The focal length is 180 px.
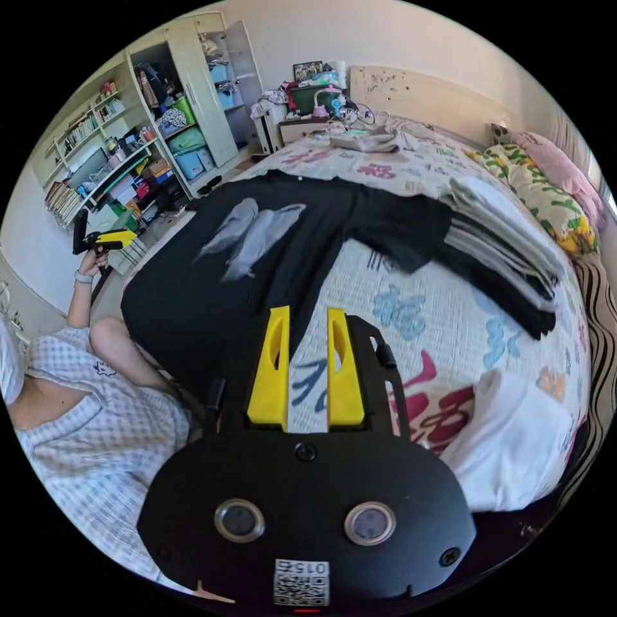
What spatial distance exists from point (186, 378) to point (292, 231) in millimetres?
358

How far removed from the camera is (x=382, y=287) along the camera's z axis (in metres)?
0.27

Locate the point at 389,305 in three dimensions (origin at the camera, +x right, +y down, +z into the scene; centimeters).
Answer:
(12.2, -0.9, 25.4)

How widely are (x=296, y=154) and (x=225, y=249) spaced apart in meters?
0.63

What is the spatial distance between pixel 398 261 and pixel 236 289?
11.41 inches

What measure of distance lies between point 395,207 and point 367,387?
15.55 inches

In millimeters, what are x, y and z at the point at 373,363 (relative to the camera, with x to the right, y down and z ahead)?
(30, 24, 78)

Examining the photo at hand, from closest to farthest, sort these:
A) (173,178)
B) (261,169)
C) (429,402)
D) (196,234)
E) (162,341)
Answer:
(429,402) → (162,341) → (196,234) → (261,169) → (173,178)

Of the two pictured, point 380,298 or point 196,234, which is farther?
point 196,234

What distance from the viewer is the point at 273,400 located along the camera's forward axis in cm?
6.4

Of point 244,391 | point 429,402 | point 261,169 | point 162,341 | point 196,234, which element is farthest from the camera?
point 261,169

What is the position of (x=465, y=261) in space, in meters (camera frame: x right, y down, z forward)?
(0.266, -0.084, 0.229)

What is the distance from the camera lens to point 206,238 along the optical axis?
40.1cm

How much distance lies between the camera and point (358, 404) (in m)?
0.06

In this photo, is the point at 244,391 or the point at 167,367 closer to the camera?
the point at 244,391

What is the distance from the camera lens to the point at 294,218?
0.37 m

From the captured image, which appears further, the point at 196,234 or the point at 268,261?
the point at 196,234

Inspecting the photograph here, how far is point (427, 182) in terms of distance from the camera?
39.4 cm

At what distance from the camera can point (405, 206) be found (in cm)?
31.2

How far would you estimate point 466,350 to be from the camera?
0.668 ft

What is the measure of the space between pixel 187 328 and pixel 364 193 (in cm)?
48.7

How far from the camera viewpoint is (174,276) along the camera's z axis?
0.35 metres

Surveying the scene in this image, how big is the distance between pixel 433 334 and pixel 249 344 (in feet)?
0.83
